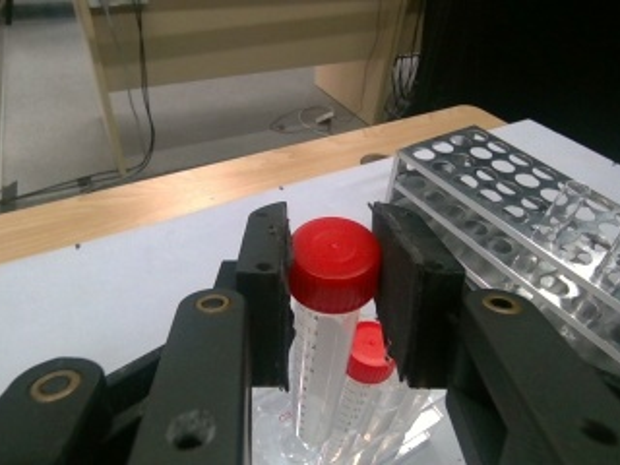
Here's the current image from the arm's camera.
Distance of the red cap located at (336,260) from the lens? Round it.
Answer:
10 centimetres
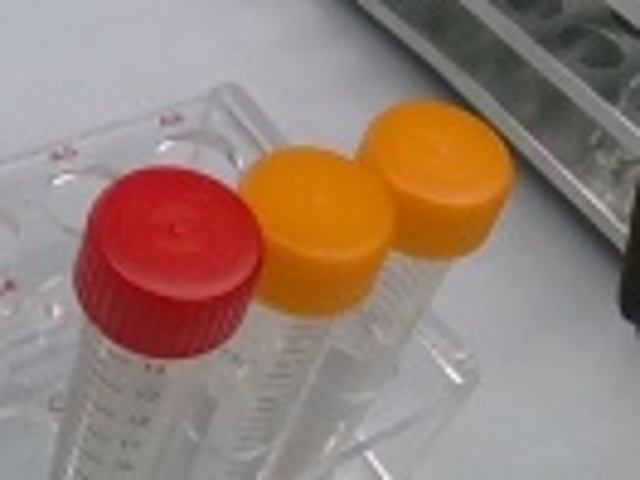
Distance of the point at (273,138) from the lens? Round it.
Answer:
21 centimetres
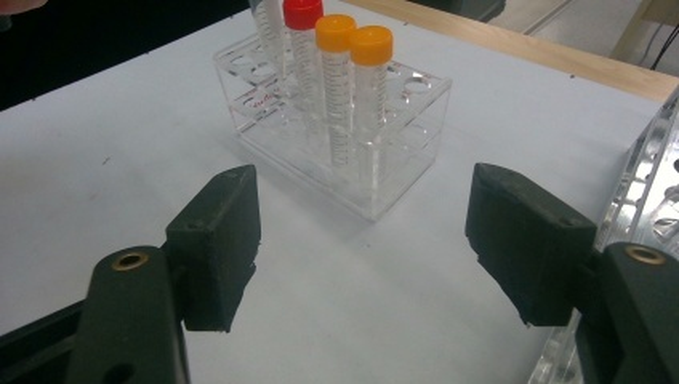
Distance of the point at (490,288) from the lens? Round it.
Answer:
21 centimetres
